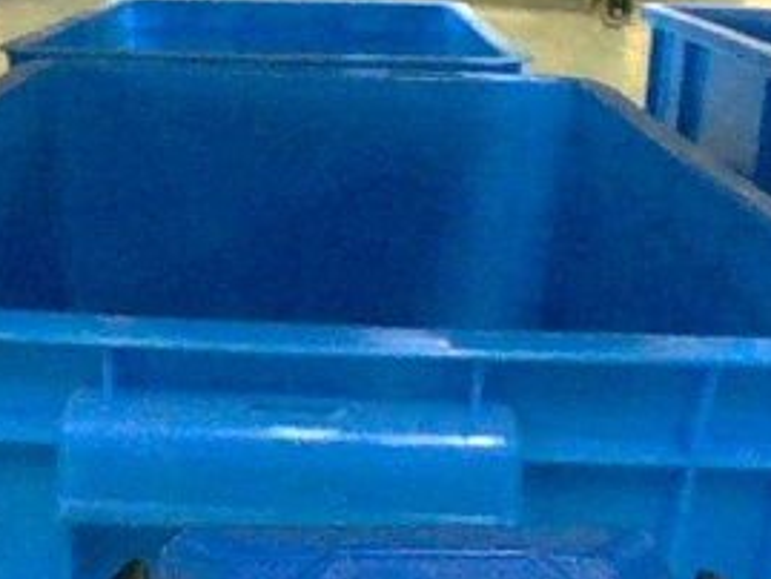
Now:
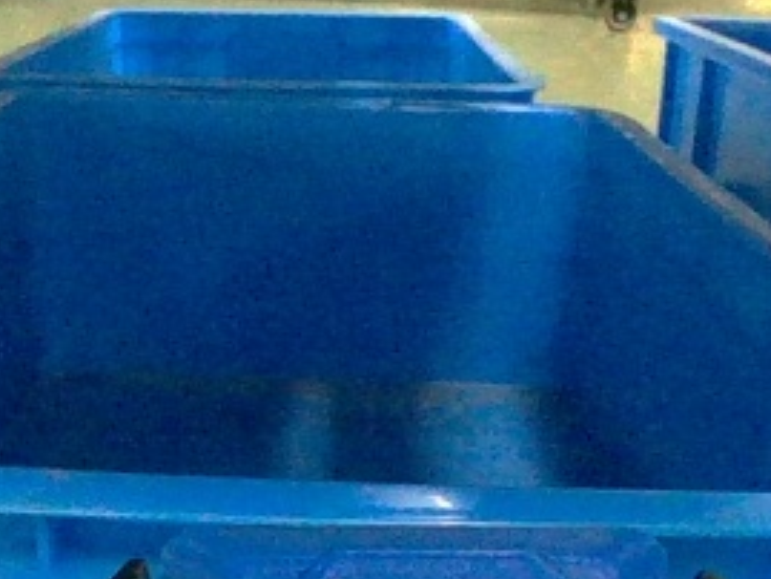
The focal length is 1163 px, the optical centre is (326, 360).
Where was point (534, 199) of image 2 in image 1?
[521, 161]
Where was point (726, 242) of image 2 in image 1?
[684, 181]
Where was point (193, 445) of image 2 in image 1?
hidden
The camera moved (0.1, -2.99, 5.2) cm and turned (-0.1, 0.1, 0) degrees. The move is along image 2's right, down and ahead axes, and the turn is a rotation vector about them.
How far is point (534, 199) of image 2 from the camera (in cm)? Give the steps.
Match in image 1: (521, 161)
Lens distortion: small
Without the rotation = (521, 161) rotated by (0.1, -0.1, 0) degrees = (519, 159)
Disparity in y = 159 − 199 = -40 px
Pixels from centre = 159 − 360 = -201 px
Depth = (focal length × move down − pixels from centre × move ahead) ÷ disparity = (1163 × (-2.99) − (-201) × 5.2) ÷ (-40) = (-3477.37 − (-1045.2)) ÷ (-40) = -2432.17 ÷ (-40) = 60.8 cm
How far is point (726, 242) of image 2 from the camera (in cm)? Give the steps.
Match in image 1: (684, 181)
Lens distortion: small
Without the rotation = (684, 181) rotated by (0.1, -0.1, 0) degrees = (682, 179)
Disparity in y = 179 − 242 = -63 px
Pixels from centre = 179 − 360 = -181 px
Depth = (focal length × move down − pixels from centre × move ahead) ÷ disparity = (1163 × (-2.99) − (-181) × 5.2) ÷ (-63) = (-3477.37 − (-941.2)) ÷ (-63) = -2536.17 ÷ (-63) = 40.3 cm
